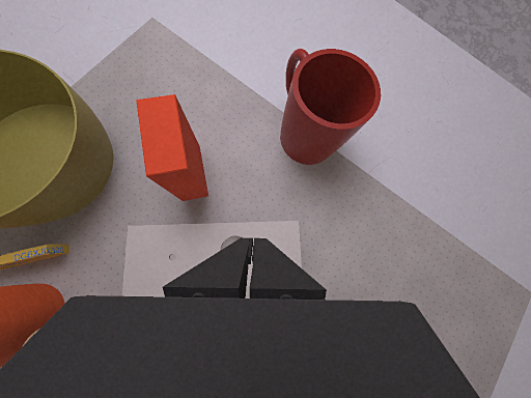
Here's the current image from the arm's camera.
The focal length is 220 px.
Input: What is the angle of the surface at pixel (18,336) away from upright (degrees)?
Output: 3°
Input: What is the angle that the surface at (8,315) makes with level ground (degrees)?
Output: 88°
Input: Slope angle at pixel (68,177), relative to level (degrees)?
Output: 88°
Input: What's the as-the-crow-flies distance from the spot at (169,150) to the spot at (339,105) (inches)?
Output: 7.5 inches
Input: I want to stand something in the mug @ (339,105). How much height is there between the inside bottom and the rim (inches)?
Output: 3.4 inches
